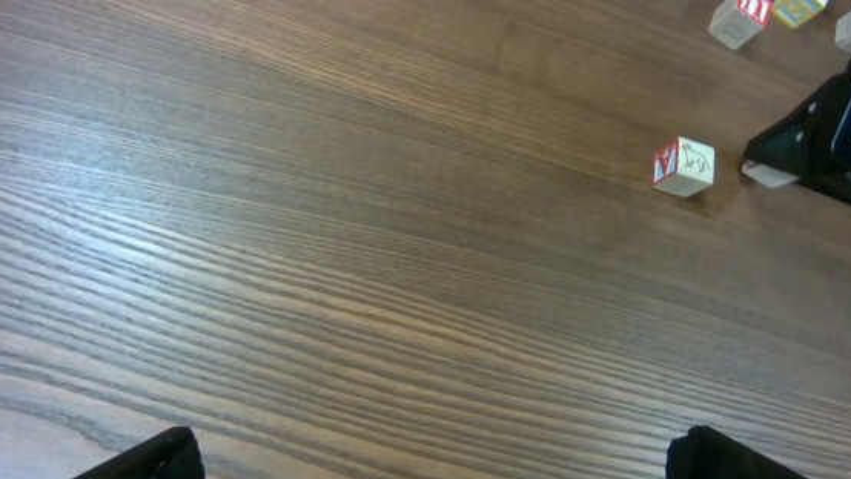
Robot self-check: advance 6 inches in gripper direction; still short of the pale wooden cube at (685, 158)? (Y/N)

Y

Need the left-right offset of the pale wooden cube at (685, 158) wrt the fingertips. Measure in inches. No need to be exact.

right: 7 inches

